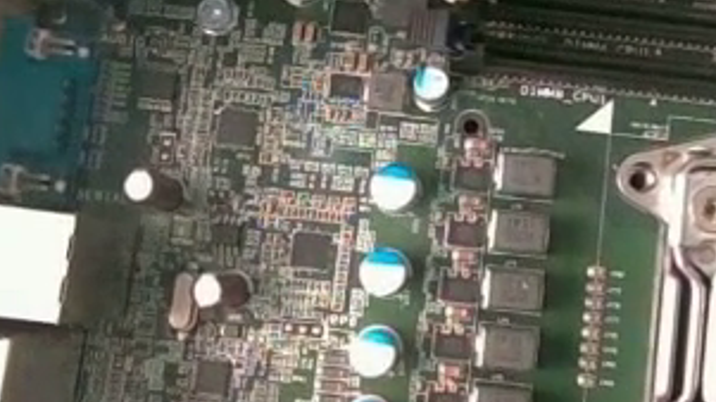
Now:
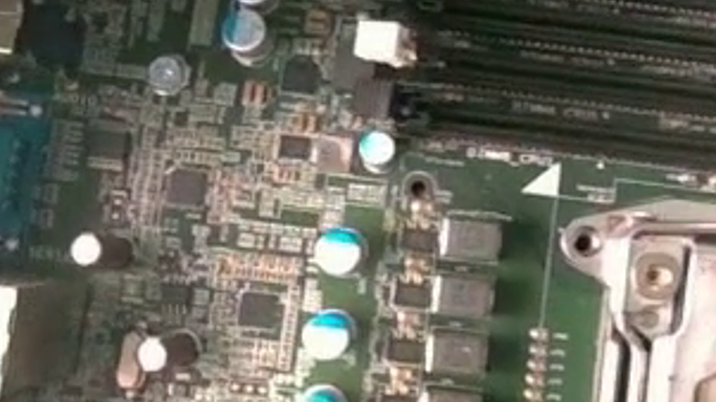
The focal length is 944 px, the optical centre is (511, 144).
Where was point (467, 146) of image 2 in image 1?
[519, 83]
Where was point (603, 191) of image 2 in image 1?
[656, 128]
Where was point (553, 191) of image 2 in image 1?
[606, 128]
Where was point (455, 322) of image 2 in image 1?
[511, 260]
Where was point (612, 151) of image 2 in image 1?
[665, 87]
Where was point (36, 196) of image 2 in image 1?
[85, 137]
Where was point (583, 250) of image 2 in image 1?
[639, 187]
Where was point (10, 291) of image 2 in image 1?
[68, 218]
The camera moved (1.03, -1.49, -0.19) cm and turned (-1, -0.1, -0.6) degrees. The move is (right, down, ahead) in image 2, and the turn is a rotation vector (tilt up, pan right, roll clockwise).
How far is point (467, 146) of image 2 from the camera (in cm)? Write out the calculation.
Match in image 1: (519, 83)
Lens distortion: small
Corrected for the turn = (519, 83) rotated by (1, 0.1, 0.6) degrees = (521, 67)
Disparity in y = 67 - 146 = -79 px
Pixels from centre = 67 - 144 = -77 px
Depth = (focal length · move down - pixels from centre · move ahead) / disparity = (944 · (-1.49) - (-77) · (-0.19)) / (-79) = (-1406.56 - 14.63) / (-79) = -1421.19 / (-79) = 18.0 cm
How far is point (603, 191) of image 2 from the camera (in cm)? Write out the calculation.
Match in image 1: (656, 128)
Lens distortion: small
Corrected for the turn = (656, 128) rotated by (1, 0.1, 0.6) degrees = (658, 113)
Disparity in y = 113 - 191 = -78 px
Pixels from centre = 113 - 144 = -31 px
Depth = (focal length · move down - pixels from centre · move ahead) / disparity = (944 · (-1.49) - (-31) · (-0.19)) / (-78) = (-1406.56 - 5.89) / (-78) = -1412.45 / (-78) = 18.1 cm
